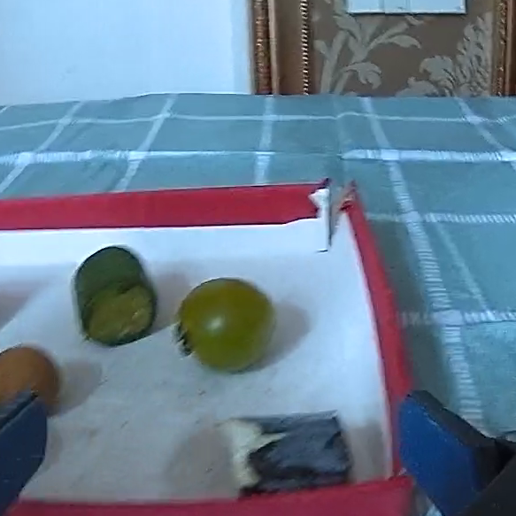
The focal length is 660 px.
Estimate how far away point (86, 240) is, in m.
0.325
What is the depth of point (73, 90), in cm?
88.1
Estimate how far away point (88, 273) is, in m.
0.265
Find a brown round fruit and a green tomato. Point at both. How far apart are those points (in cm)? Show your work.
Brown round fruit: at (19, 366), depth ≈ 22.1 cm
Green tomato: at (227, 315), depth ≈ 23.5 cm
Difference across the image ≈ 7.4 cm
Depth difference = 23.5 − 22.1 = 1.4 cm
Total distance = √(difference across the image² + depth difference²) = √(7.4² + 1.4²) = 7.5 cm
